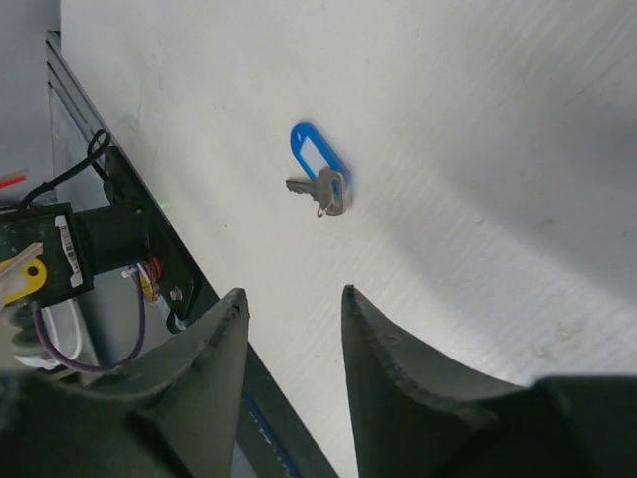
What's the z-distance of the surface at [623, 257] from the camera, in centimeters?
It's 14.5cm away.
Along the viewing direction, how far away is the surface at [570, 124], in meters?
Close to 0.147m.
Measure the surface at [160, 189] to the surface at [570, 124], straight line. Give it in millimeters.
~333mm
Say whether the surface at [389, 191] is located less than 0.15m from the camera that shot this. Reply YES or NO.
NO
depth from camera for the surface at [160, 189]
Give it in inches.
Roughly 15.3in from the viewpoint.
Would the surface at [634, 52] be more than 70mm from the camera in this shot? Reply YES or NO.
YES
